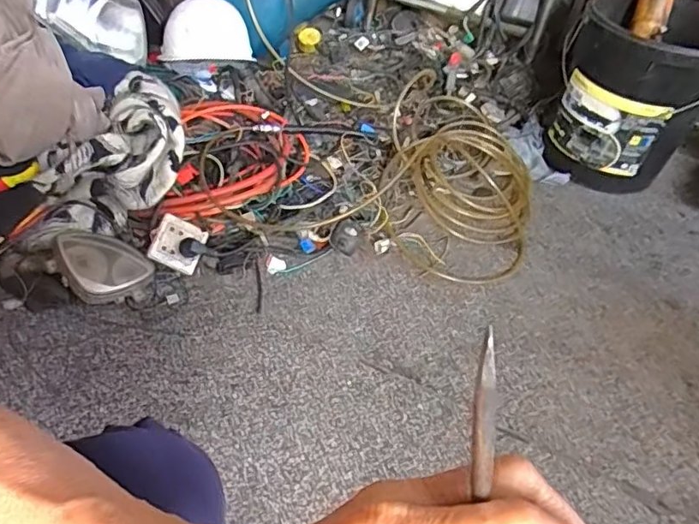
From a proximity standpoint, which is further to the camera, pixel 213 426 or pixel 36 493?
pixel 213 426

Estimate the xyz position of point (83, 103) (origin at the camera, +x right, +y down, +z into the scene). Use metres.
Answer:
(-0.482, -0.288, 0.990)

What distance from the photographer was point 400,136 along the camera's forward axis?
1340 millimetres

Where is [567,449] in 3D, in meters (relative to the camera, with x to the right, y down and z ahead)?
(0.314, 0.274, 0.886)

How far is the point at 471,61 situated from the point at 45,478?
1611mm

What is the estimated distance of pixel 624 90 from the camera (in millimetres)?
1263

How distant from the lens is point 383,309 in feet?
3.376

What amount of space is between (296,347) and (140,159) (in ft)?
1.387

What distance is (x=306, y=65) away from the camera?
4.974 ft

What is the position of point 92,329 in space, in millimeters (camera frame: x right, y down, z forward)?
(-420, 110, 902)

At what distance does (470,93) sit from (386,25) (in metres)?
0.416

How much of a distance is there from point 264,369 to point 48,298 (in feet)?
1.258

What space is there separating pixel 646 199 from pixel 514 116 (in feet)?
1.254

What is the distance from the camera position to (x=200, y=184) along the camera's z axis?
1.095 meters

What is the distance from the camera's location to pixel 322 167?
3.924 ft

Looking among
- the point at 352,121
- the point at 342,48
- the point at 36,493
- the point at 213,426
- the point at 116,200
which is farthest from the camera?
the point at 342,48

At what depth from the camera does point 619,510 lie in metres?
0.832

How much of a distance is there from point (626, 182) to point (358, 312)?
80.4cm

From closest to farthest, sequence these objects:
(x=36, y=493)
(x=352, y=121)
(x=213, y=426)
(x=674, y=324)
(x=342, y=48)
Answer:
(x=36, y=493)
(x=213, y=426)
(x=674, y=324)
(x=352, y=121)
(x=342, y=48)

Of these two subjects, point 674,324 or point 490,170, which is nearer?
point 674,324

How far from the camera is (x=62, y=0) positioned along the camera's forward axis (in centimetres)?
108.9

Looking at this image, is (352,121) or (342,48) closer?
(352,121)

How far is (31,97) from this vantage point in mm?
941
